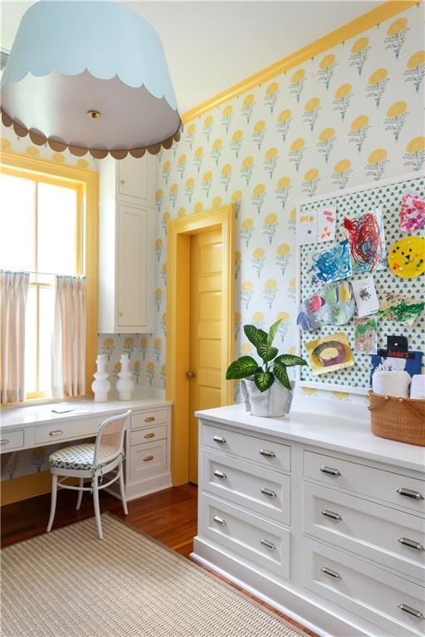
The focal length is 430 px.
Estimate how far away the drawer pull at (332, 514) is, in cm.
188.8
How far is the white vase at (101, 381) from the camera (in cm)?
352.9
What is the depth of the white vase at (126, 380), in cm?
363.1
